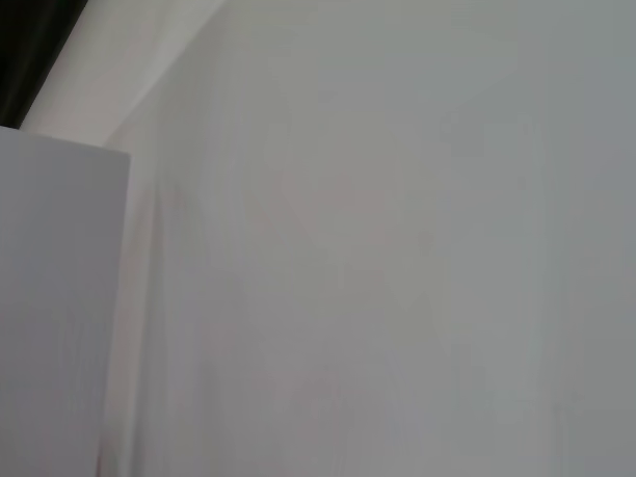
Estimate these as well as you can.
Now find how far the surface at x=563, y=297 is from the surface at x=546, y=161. My estimate is 14.6 cm.
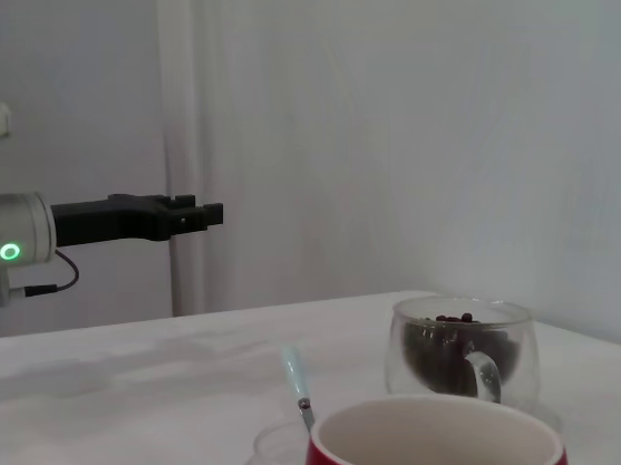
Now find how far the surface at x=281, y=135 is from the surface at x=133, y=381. My estimate is 66.9 cm.
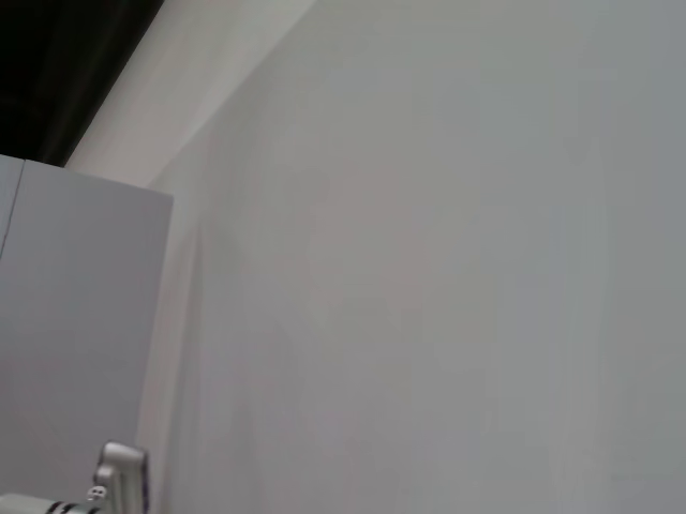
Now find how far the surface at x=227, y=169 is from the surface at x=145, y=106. My estimate is 115.7 cm.
